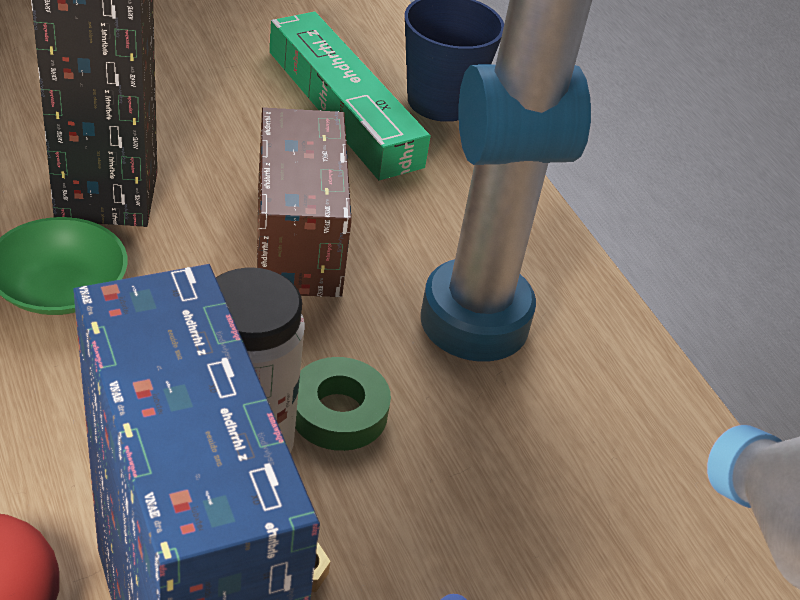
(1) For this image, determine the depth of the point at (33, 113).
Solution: Around 100.1 centimetres.
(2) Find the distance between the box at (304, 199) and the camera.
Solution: Around 84.2 centimetres.
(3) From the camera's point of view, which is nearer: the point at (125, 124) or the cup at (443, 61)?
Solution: The point at (125, 124).
